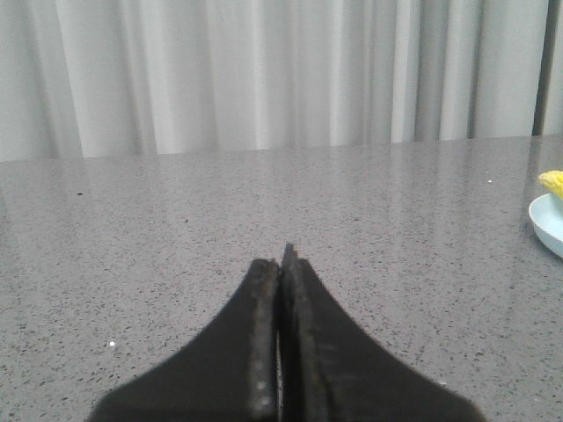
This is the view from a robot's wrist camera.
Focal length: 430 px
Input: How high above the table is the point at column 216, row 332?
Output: 121 mm
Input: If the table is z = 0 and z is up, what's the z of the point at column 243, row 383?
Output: 124 mm
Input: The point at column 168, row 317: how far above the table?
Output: 0 mm
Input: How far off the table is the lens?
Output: 170 mm
